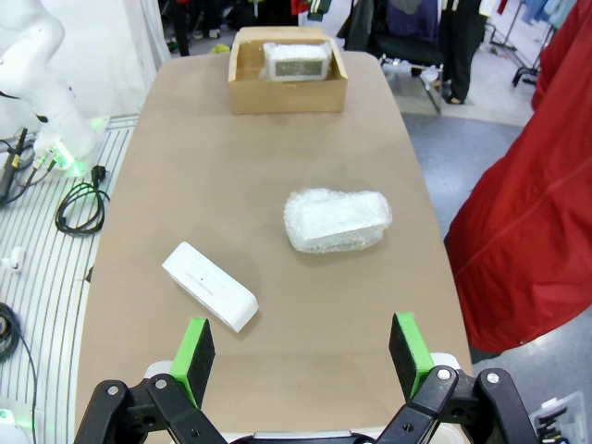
Between the spot at pixel (516, 131) and the spot at pixel (143, 87), which is at greater depth?
The spot at pixel (516, 131).
Between the spot at pixel (273, 370) and the spot at pixel (413, 255), which is at greater depth?
The spot at pixel (413, 255).
Between the spot at pixel (314, 264) and the spot at pixel (324, 139), which is at greater depth?
The spot at pixel (324, 139).
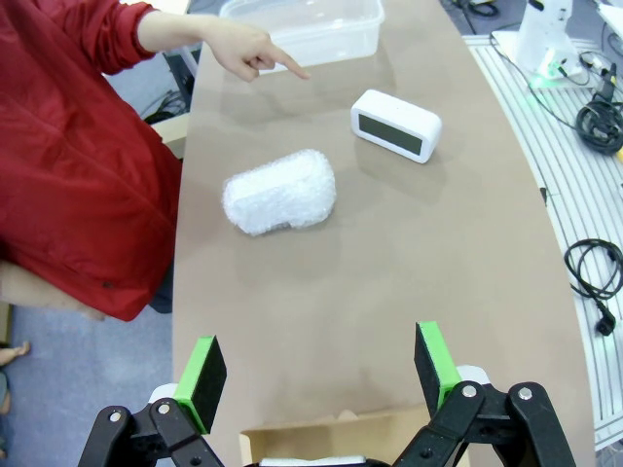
Between the spot at pixel (322, 53) and the spot at pixel (282, 371), which is at greater depth?
The spot at pixel (322, 53).
Between the spot at pixel (23, 119) and the spot at pixel (133, 16), which is at greater depth?
The spot at pixel (133, 16).
Between the spot at pixel (534, 74) and the spot at pixel (351, 280), which is at greater depth?
The spot at pixel (534, 74).
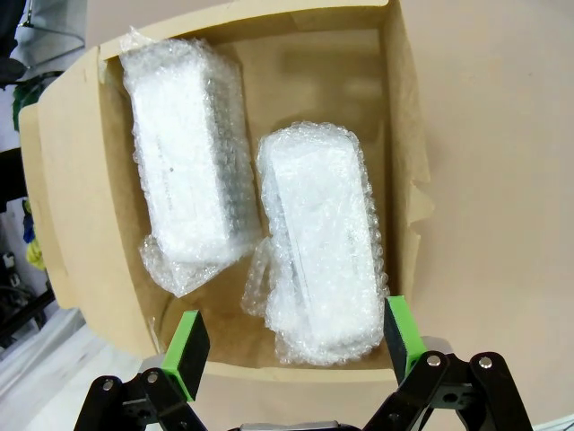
Between the spot at pixel (377, 291) and the spot at pixel (512, 394), which is at greater depth?
The spot at pixel (377, 291).
Between the spot at pixel (197, 56) and the spot at pixel (101, 394), which is at greater depth?
The spot at pixel (197, 56).
Between the spot at pixel (106, 206) and the spot at pixel (404, 117), which is at greater depth?
The spot at pixel (106, 206).
